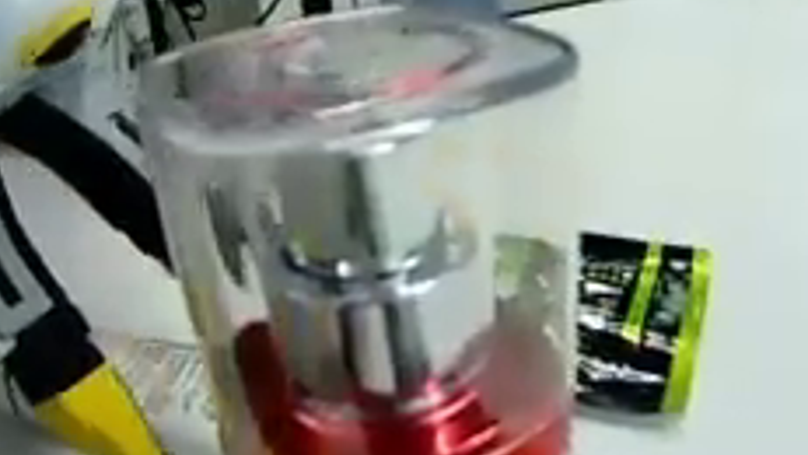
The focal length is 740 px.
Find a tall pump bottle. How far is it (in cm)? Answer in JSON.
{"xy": [376, 435], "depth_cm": 6.9}
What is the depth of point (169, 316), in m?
0.324
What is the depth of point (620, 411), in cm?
24.8
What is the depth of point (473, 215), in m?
0.063
